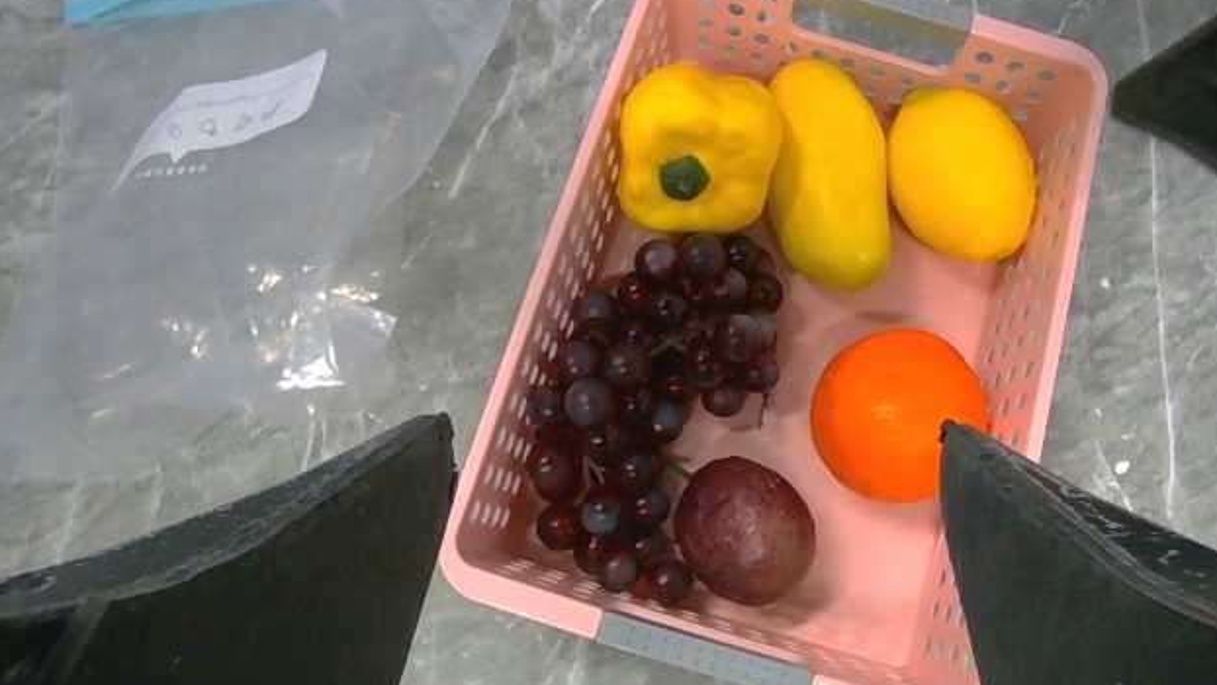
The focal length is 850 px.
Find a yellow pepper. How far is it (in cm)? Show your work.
Pixel: (697, 116)
Edge pixels: (698, 229), (703, 70)
Apparent size = sqrt((703 - 698)^2 + (229 - 70)^2) = 159 px
Actual size ≈ 6.7 cm
Distance = focal length * actual size / apparent size = 850 * 6.7 / 159 = 35.8 cm
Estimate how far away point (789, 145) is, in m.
0.388
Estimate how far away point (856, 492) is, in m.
0.369
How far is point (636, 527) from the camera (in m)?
0.364
